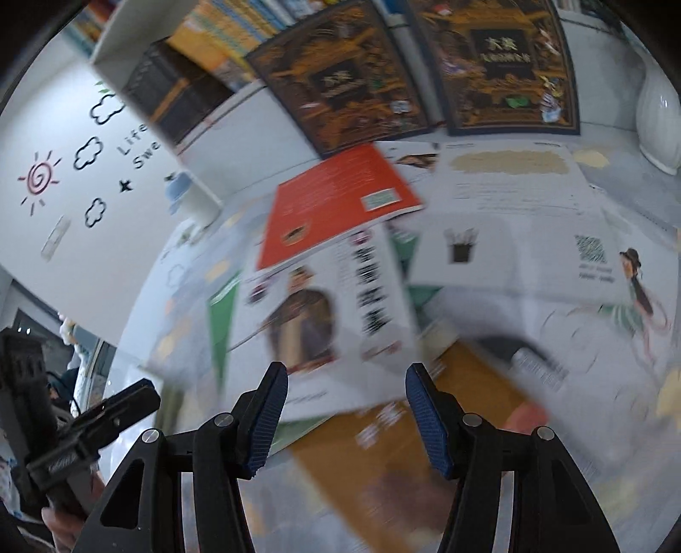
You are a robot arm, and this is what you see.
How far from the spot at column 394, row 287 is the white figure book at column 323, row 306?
2.2 in
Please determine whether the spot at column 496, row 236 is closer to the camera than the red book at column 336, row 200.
yes
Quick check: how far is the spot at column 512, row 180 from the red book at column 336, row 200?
7.1 in
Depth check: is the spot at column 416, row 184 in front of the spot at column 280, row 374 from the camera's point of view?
no
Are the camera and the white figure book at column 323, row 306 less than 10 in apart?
yes
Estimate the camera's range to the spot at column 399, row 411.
5.8 in
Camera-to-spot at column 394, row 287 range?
6.8 in
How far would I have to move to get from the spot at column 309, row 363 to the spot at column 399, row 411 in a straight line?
2.7 in
